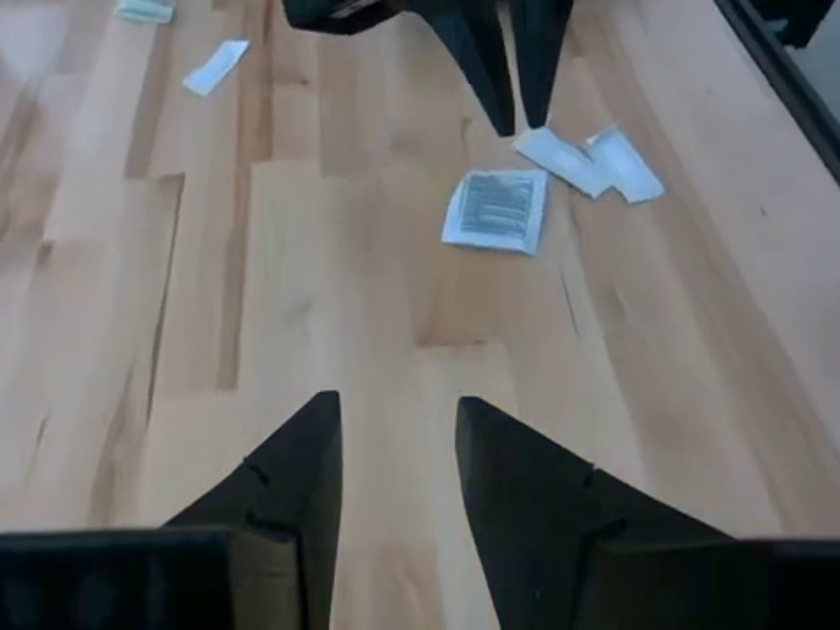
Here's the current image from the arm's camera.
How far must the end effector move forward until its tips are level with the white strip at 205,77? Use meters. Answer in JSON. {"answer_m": 0.345}
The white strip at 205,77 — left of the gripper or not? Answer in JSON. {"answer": true}
